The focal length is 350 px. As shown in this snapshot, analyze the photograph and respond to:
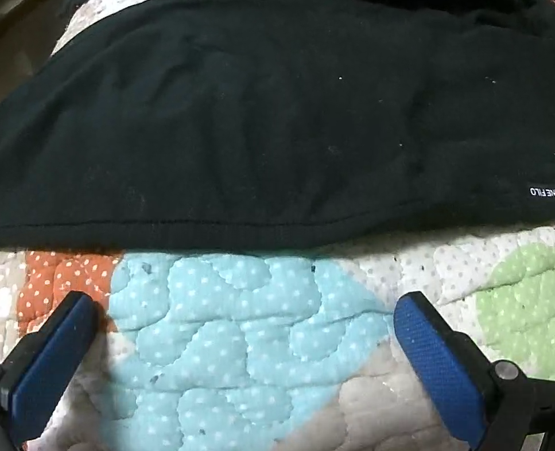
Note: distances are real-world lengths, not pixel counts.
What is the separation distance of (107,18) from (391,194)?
0.19 meters

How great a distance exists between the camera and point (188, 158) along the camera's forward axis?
0.13 m

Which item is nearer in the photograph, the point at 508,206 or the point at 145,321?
the point at 145,321

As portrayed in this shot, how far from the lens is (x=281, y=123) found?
0.446 feet

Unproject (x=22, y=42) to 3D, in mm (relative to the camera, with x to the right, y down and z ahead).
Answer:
(-734, -517, 720)

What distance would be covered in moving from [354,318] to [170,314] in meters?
0.06

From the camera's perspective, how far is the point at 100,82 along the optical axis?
0.468 feet

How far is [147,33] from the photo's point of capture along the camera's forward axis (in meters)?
0.16

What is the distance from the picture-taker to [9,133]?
13.2cm

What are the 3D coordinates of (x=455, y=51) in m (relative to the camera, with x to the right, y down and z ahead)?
(0.116, -0.105, 0.182)

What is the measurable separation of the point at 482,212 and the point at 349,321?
6.9cm

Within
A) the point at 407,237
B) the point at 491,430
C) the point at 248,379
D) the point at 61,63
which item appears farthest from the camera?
the point at 61,63

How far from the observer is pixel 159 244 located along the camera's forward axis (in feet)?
0.38

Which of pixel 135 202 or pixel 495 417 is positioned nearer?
pixel 495 417

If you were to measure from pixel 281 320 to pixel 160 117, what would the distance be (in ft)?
0.30

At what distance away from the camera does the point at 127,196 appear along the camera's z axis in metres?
0.12

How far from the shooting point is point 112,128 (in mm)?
132

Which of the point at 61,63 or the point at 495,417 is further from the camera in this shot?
the point at 61,63

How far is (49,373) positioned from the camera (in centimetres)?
7.2

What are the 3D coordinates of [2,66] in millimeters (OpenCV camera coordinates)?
(-742, -417, 666)

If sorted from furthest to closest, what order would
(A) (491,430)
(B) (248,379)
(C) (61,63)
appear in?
(C) (61,63) > (B) (248,379) > (A) (491,430)

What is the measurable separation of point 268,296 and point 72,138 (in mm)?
106

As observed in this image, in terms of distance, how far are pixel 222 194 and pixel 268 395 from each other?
0.07m
